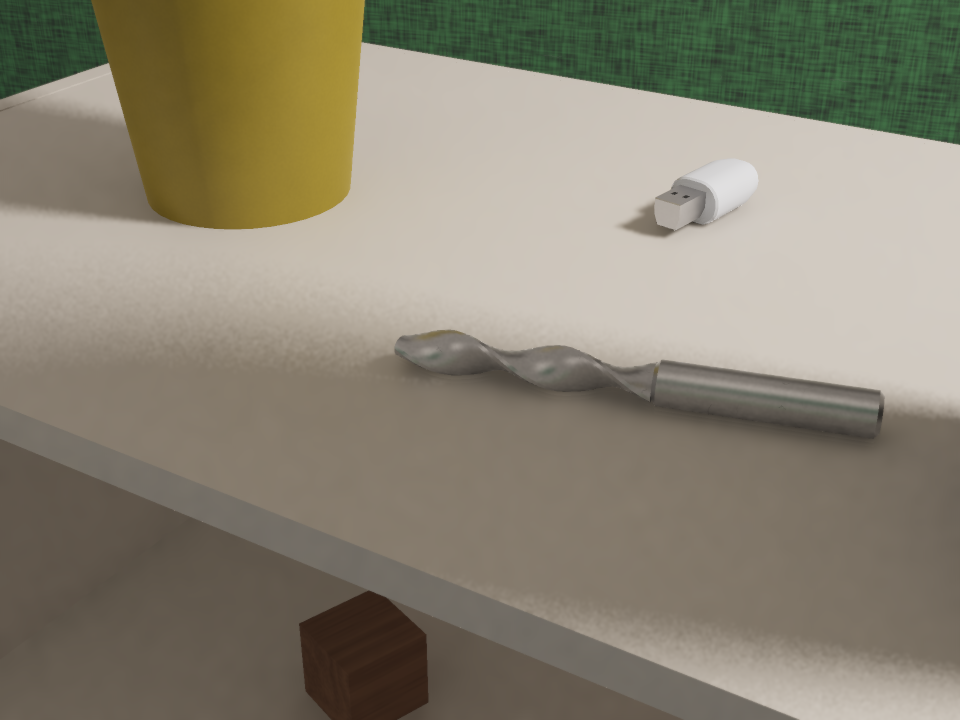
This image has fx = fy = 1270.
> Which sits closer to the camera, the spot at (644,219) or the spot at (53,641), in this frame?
The spot at (644,219).
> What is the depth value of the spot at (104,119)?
40.9 cm.
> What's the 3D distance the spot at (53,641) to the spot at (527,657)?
18.3 cm.
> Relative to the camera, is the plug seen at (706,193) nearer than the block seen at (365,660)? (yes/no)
Yes.
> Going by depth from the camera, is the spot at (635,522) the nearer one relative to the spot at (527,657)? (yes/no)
Yes.
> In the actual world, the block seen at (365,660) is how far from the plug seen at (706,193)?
20.4 cm.
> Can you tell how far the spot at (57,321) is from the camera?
28.7 cm.
